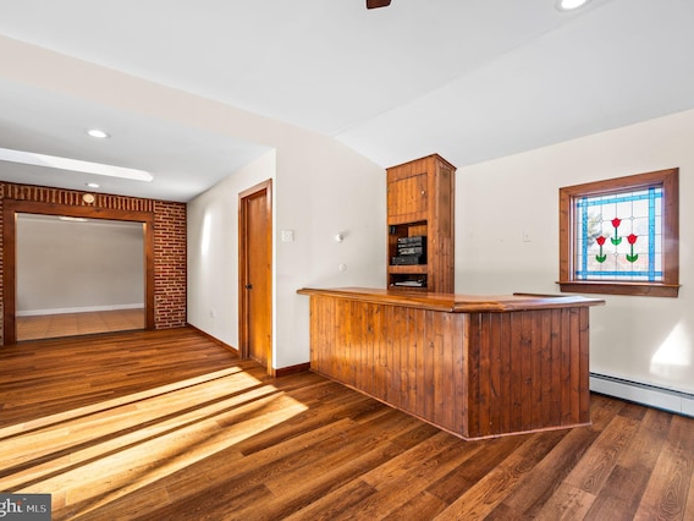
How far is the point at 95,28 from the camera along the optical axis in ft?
6.88

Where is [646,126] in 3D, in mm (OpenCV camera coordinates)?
(2458, -1095, 2678)

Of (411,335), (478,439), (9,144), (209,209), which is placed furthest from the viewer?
(209,209)

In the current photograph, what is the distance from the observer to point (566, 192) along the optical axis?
3134mm

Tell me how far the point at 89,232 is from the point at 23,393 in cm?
651

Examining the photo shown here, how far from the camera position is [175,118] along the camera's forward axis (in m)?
2.83

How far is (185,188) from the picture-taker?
516 centimetres

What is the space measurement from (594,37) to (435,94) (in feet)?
3.56

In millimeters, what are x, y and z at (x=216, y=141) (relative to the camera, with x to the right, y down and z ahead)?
(-1230, -1134, 3255)

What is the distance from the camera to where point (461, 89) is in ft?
8.74

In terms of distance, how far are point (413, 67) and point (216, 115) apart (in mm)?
1748

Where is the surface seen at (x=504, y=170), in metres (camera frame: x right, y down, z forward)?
(1.70, -0.97, 3.58)

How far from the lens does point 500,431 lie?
2.23 m

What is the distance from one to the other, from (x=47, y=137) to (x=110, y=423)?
260cm

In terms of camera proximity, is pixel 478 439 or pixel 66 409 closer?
pixel 478 439

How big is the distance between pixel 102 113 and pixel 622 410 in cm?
469

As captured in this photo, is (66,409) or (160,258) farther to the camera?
(160,258)

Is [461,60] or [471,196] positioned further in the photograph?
[471,196]

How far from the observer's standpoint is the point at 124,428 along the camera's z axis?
2.41 m

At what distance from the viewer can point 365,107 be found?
9.94 ft

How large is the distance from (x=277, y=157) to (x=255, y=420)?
93.9 inches

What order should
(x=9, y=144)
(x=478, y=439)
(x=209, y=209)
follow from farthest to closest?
(x=209, y=209)
(x=9, y=144)
(x=478, y=439)

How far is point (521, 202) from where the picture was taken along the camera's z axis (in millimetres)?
3462
